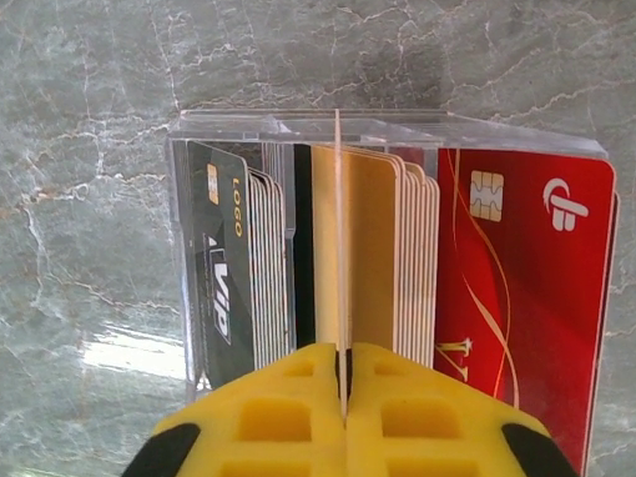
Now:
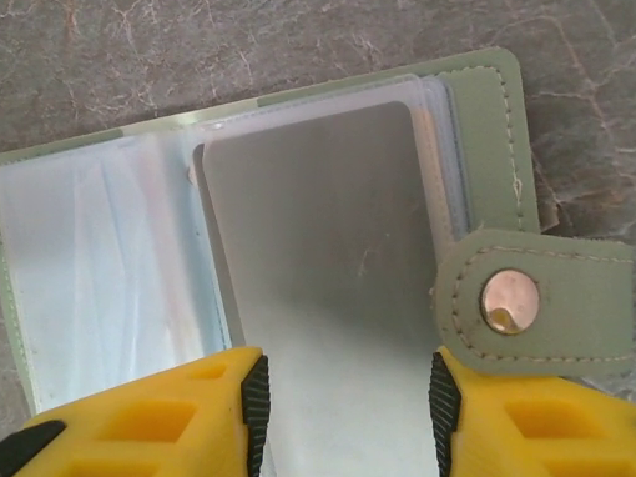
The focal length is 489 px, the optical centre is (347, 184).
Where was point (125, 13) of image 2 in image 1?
out of view
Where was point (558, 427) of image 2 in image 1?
on the gripper
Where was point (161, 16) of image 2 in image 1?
out of view
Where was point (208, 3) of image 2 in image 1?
out of view
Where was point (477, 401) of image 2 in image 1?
on the gripper
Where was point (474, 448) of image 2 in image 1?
on the gripper
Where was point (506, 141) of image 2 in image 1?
out of view
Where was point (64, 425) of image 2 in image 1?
on the gripper
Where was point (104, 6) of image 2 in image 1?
out of view
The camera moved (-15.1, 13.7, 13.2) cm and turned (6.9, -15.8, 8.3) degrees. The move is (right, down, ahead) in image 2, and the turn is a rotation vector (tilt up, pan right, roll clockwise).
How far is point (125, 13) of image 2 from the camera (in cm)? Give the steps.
Same point in image 1: out of view, so can't triangulate
Estimated depth ≈ 13.0 cm
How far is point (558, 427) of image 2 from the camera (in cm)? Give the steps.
Same point in image 1: it moves with the camera, so can't triangulate
Estimated depth ≈ 7.1 cm
